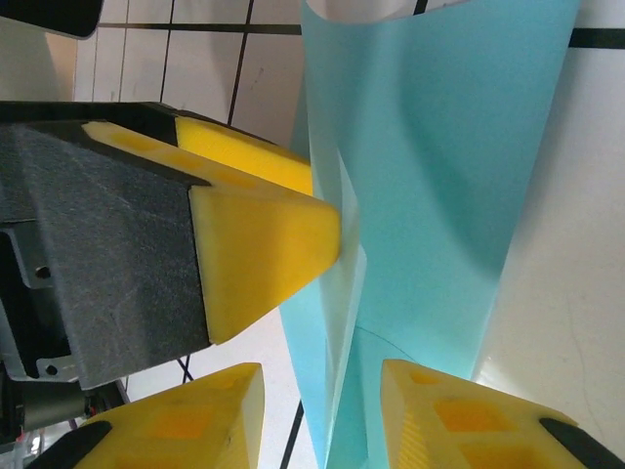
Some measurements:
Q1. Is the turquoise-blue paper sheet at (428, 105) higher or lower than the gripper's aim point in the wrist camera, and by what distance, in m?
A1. In the eye-in-hand camera, the up/down gap between the gripper's aim and the turquoise-blue paper sheet is 0.06 m up.

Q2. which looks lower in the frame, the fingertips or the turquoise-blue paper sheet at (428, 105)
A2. In the frame, the fingertips appear lower than the turquoise-blue paper sheet at (428, 105).

